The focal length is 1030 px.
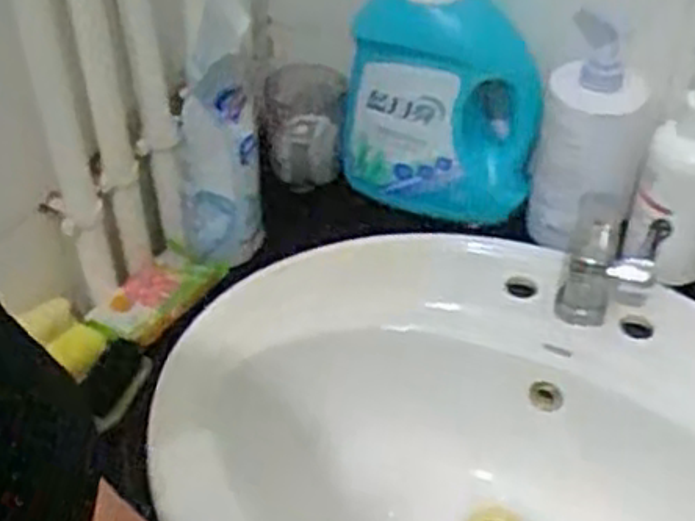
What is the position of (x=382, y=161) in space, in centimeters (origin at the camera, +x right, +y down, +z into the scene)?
(3.3, -9.3, 97.1)

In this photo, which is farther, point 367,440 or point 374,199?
point 374,199

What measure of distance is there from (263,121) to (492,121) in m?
0.223

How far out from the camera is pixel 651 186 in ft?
2.820

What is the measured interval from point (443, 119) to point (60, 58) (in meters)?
0.336

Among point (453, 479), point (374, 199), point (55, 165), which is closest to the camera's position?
point (55, 165)

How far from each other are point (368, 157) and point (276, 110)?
0.097 meters

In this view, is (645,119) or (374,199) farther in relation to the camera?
(374,199)

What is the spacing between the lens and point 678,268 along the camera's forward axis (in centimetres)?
89.0

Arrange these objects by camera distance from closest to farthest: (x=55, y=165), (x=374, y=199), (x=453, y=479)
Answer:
(x=55, y=165) < (x=453, y=479) < (x=374, y=199)

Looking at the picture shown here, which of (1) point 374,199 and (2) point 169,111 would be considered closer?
(2) point 169,111

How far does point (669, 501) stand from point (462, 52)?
40.4 centimetres

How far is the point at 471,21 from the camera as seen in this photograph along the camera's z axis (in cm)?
88.1

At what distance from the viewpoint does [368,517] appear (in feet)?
2.902

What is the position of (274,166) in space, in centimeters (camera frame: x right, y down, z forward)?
(-7.2, -9.2, 101.6)

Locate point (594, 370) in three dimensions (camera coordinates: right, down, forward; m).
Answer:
(0.201, 0.089, 0.845)

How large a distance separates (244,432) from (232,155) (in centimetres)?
23.4

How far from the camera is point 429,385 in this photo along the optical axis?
0.881 meters

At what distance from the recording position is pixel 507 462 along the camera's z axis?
88.3 centimetres

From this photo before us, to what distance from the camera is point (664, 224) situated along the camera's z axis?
820 mm

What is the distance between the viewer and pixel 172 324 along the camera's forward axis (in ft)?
2.789

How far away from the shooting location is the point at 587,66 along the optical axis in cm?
85.2

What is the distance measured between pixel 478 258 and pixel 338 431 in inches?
7.66
